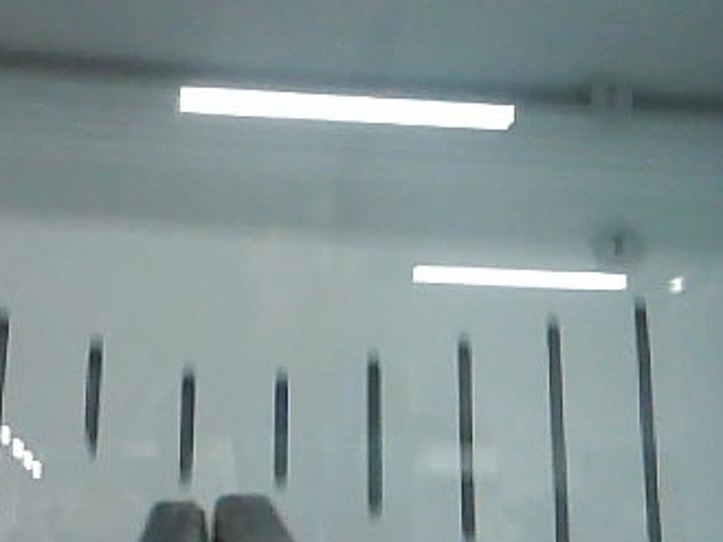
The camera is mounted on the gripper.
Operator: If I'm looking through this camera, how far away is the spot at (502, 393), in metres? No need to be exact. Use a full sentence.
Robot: In camera coordinates, the spot at (502, 393) has a depth of 1.27 m.
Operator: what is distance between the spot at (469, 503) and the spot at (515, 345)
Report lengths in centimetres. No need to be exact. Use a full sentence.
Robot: The real-world distance between the spot at (469, 503) and the spot at (515, 345) is approximately 19 cm.
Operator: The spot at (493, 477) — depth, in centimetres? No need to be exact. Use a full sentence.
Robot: Along the camera's viewing axis, the spot at (493, 477) is 124 cm out.
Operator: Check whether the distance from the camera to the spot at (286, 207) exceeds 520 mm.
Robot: yes
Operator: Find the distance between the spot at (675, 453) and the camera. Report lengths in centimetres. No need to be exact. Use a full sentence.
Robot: From the lens, the spot at (675, 453) is about 130 cm away.
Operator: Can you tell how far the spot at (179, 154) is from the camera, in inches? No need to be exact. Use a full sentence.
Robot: In camera coordinates, the spot at (179, 154) has a depth of 49 in.
